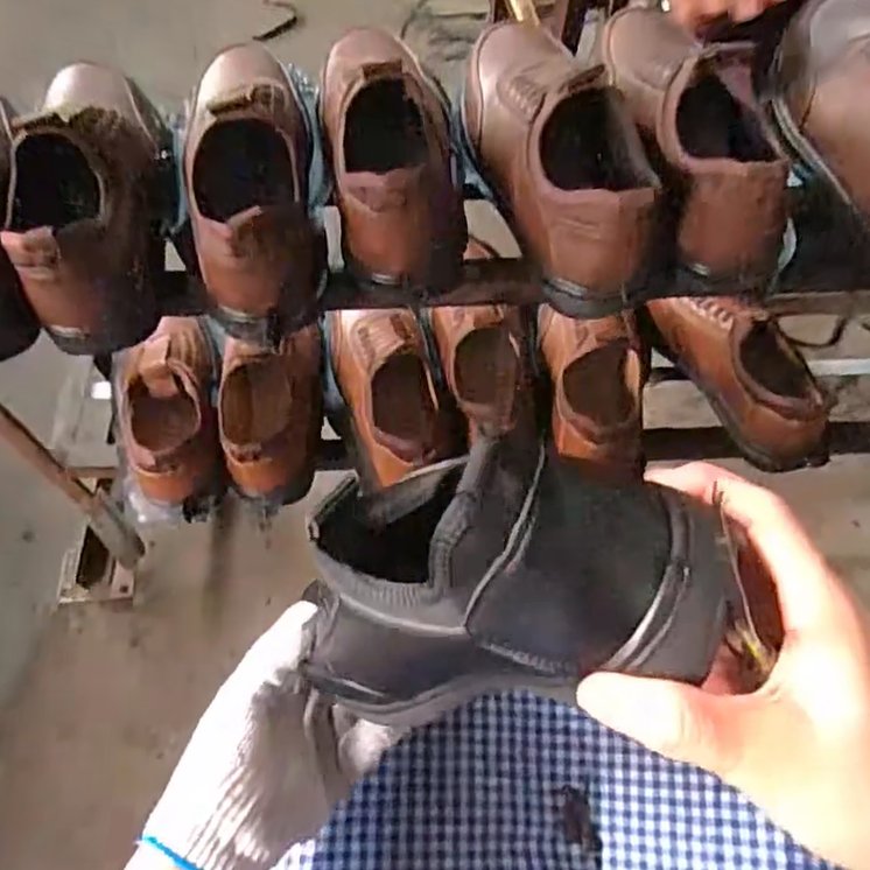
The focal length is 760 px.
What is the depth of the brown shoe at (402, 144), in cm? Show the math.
Opposite edges: (373, 27), (412, 290)
True span across the view ≈ 19.3 cm
Apparent span = √((412 − 373)² + (290 − 27)²) = 266 px
Depth = focal length × true span / apparent span = 760 × 19.3 / 266 = 55.1 cm
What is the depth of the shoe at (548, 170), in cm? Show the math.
Opposite edges: (486, 28), (637, 293)
True span across the view ≈ 21.9 cm
Apparent span = √((637 − 486)² + (293 − 28)²) = 305 px
Depth = focal length × true span / apparent span = 760 × 21.9 / 305 = 54.6 cm
